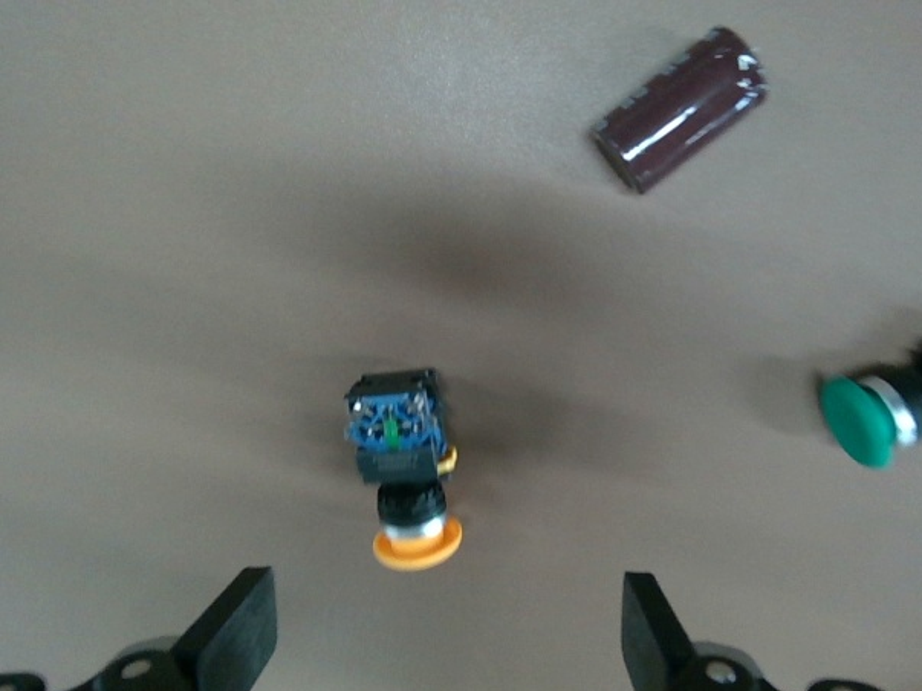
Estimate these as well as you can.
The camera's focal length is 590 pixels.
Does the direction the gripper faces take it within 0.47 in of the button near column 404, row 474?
no
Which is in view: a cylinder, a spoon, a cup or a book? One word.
Cylinder
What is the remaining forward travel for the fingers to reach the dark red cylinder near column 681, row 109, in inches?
1.8 in
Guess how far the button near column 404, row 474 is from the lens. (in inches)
9.5 in
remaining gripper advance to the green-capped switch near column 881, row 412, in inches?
2.5 in
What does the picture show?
A gripper's two black fingers are over a plain greyish surface holding an orange-capped push button with a blue and black body, a green-capped button and a shiny dark red cylinder.
